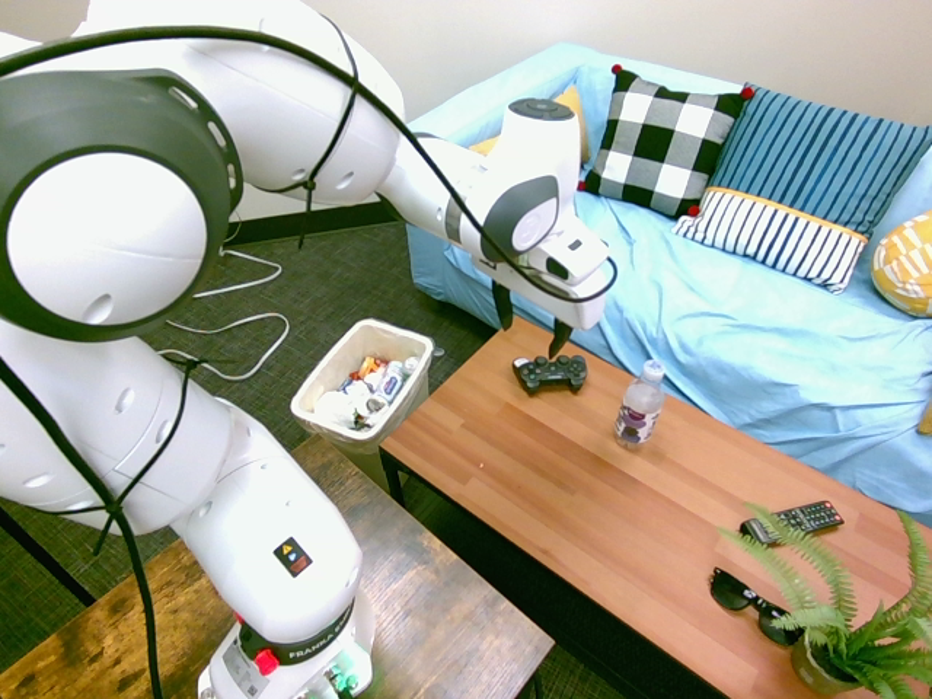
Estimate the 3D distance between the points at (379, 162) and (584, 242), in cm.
35.4
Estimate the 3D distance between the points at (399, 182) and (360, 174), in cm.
22.2
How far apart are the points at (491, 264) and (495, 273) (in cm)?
1.3
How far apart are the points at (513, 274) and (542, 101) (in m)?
0.223
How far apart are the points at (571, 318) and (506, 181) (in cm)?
22.4
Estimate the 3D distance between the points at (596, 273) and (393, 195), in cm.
25.2
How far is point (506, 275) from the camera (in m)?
0.750
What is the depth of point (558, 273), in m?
0.648
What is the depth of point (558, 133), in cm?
55.3
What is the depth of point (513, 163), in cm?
54.2
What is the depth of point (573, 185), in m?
0.607
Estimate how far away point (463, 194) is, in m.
0.545
